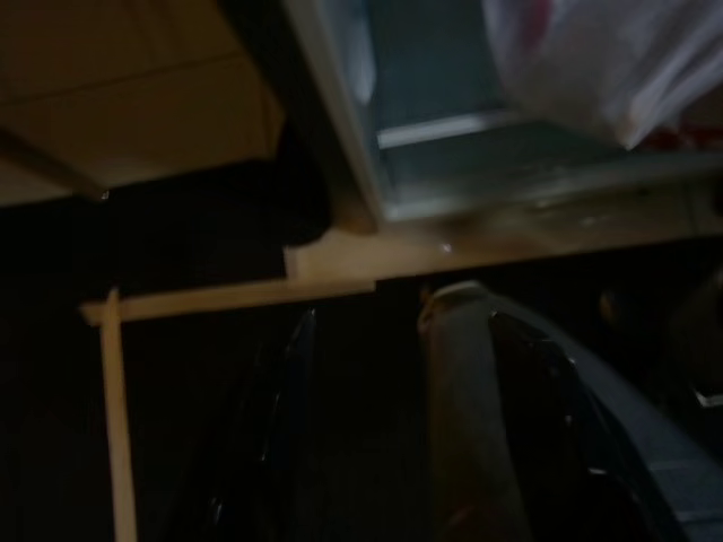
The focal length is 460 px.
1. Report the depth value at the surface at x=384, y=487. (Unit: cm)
Around 63.8cm.
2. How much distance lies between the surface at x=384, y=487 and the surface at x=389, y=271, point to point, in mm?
~306mm
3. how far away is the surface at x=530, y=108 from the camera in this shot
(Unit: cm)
Looks like 31.7cm.
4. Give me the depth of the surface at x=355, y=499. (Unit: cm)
Depth: 64.1cm.
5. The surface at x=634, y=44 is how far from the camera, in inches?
9.2in or so.
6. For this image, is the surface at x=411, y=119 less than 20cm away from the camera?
no
